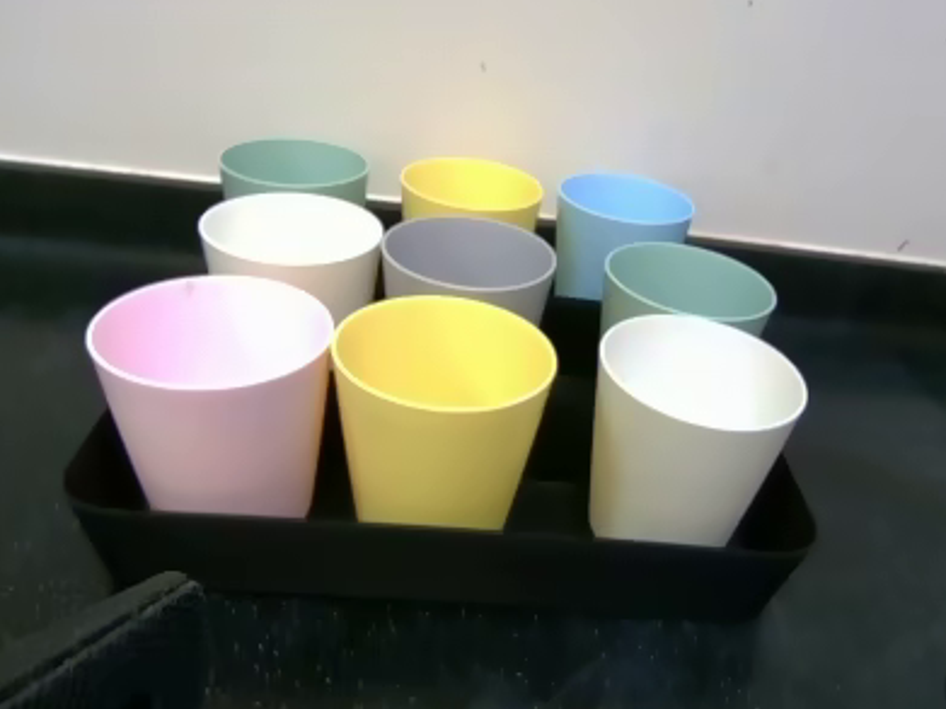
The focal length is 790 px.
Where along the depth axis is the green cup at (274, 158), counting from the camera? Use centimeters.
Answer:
approx. 43cm
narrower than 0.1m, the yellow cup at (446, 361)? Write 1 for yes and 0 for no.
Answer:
1
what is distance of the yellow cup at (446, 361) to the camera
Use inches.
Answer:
approx. 12in
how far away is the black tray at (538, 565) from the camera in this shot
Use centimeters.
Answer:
approx. 27cm
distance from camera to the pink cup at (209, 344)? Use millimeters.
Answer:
approx. 279mm
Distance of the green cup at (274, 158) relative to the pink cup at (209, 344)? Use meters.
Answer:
approx. 0.20m
